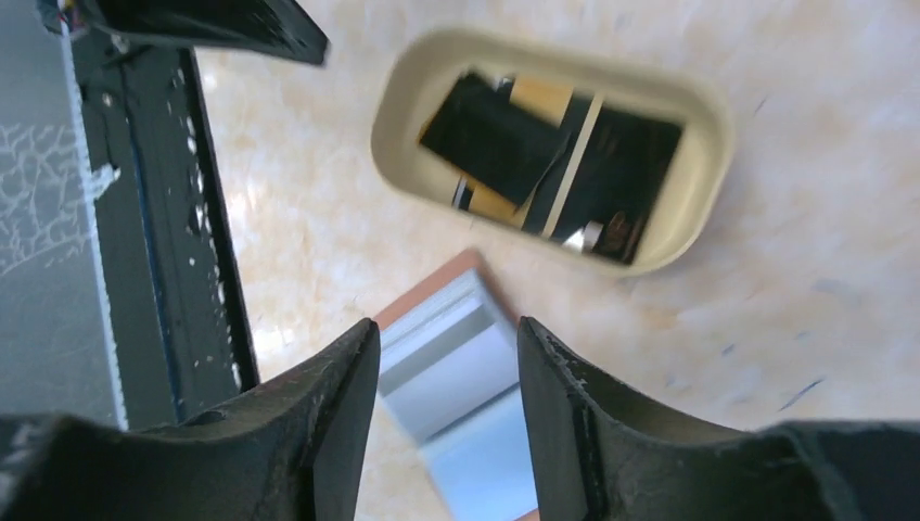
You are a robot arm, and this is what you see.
left or right of the jaws: the oval tan tray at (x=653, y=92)
Right.
What is the forward (approach-axis) distance from the jaw tips to the oval tan tray? Give it in mm.
160 millimetres.
